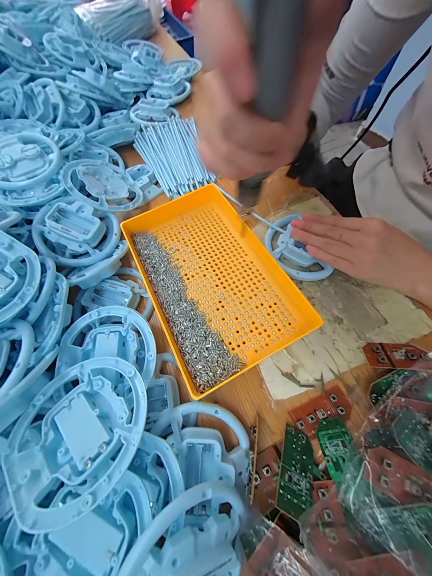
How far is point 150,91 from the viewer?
1.555 feet

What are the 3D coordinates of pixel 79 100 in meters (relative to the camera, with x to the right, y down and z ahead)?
(-0.264, -0.364, 0.393)

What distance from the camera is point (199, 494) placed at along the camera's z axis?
0.146m

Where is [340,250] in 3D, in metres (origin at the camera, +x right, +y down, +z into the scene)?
(0.141, -0.043, 0.230)

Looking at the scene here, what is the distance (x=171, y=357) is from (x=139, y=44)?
2.899 ft

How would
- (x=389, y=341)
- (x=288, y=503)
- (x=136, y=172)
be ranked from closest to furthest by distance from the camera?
(x=288, y=503) < (x=389, y=341) < (x=136, y=172)

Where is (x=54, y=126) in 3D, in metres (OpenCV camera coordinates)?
(-0.303, -0.304, 0.380)

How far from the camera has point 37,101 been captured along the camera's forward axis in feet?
1.197

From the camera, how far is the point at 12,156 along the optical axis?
0.287 m

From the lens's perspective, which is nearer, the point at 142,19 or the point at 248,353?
the point at 248,353

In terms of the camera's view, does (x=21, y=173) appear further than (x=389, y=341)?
Yes

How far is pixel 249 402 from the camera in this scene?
0.214 m

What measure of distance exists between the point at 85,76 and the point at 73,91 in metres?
0.045

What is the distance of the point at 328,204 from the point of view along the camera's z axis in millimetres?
315

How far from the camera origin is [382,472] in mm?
159

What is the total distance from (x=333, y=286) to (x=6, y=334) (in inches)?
14.15

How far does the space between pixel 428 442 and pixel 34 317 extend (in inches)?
15.17

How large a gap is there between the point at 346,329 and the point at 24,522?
0.307m

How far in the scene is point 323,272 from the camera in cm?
25.4

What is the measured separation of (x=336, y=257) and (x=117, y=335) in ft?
0.847

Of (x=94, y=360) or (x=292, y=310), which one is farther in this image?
(x=292, y=310)

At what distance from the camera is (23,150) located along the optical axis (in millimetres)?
293

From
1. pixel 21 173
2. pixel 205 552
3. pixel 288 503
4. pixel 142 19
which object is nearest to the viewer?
pixel 205 552
